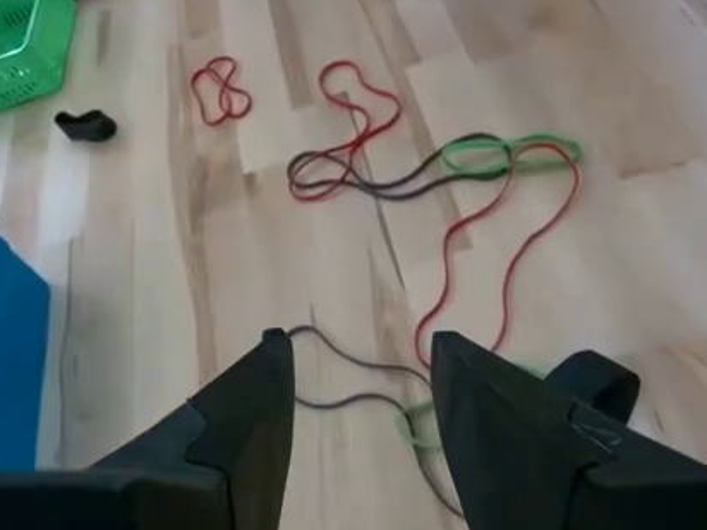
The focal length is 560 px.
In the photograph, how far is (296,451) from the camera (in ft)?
0.956

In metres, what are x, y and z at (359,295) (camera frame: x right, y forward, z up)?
(0.003, 0.324, -0.018)

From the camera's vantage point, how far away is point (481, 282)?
310mm

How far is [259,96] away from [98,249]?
167mm

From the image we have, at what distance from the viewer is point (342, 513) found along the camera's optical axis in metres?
0.272

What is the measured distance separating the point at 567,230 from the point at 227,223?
0.694 feet

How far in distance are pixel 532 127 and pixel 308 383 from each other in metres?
0.205

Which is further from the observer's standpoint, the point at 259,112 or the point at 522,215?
the point at 259,112

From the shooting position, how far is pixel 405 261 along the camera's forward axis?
12.86 inches

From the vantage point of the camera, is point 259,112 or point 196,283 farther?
point 259,112

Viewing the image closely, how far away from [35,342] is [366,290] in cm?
22.3

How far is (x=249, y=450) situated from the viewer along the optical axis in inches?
2.57

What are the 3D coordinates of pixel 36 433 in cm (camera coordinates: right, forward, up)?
(-19.9, 33.4, -10.6)

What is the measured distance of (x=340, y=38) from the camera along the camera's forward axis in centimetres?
42.9

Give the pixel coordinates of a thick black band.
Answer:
(589,393)

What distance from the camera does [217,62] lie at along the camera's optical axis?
455 mm

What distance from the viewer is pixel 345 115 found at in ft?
1.282

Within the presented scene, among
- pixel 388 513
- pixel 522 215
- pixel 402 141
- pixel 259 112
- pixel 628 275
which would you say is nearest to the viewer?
pixel 388 513
